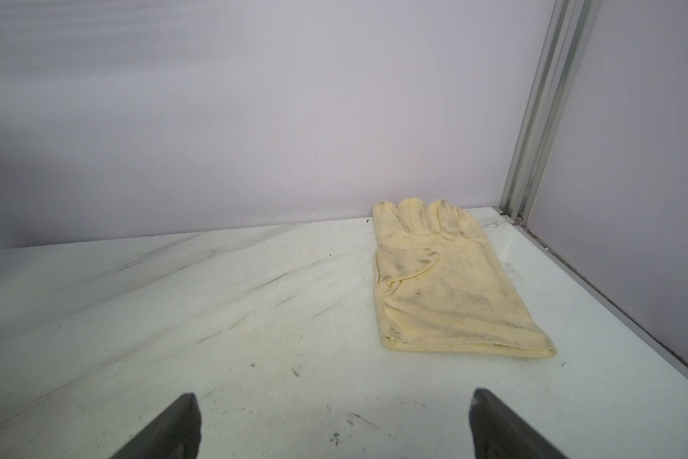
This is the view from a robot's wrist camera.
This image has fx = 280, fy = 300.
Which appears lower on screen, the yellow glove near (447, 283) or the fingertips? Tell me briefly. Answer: In the photo, the fingertips appear lower than the yellow glove near (447, 283).
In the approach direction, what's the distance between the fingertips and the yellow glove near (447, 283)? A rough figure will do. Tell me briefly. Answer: Close to 175 mm.
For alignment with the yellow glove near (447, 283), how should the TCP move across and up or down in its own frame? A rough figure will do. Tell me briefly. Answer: Move 115 mm to the right and 70 mm down.
